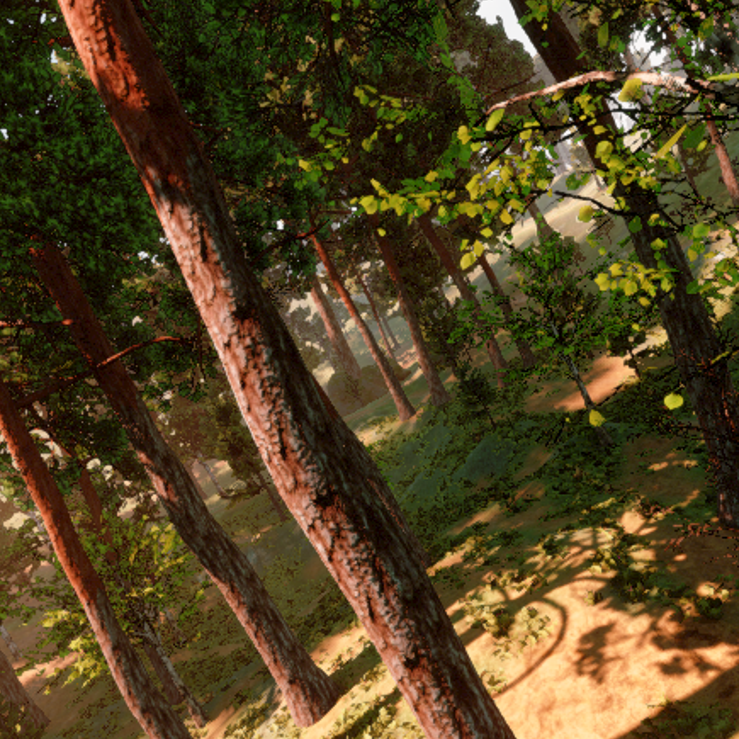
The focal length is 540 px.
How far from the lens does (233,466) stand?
3463cm

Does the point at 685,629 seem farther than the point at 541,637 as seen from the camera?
No

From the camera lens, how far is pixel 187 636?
1026 inches

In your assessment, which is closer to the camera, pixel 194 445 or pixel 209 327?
pixel 209 327

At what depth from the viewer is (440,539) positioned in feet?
65.0

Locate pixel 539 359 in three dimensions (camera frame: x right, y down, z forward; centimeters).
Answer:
(1096, -45, 3521)

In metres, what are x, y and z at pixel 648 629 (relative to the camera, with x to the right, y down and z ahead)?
(5.71, 5.36, 10.56)

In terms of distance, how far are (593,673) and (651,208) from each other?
9505 millimetres

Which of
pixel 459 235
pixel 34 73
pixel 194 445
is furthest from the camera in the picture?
pixel 194 445

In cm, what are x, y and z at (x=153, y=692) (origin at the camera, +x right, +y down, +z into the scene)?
(-443, 665, 1054)

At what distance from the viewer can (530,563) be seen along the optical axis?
1420 centimetres

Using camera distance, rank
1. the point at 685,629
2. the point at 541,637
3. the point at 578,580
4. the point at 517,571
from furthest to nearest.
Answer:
the point at 517,571
the point at 578,580
the point at 541,637
the point at 685,629

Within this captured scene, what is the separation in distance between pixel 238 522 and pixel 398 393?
1383 centimetres

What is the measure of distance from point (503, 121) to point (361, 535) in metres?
6.08

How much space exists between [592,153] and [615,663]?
10.4 metres

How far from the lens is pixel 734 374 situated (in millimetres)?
21018

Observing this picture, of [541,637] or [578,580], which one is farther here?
[578,580]

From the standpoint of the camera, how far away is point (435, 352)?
36211 mm

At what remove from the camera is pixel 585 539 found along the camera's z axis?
14.3 m

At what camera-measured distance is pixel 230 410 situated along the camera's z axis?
34127mm

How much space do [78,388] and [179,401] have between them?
130 feet

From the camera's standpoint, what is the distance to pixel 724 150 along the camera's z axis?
112 feet

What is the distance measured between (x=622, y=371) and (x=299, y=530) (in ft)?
64.4
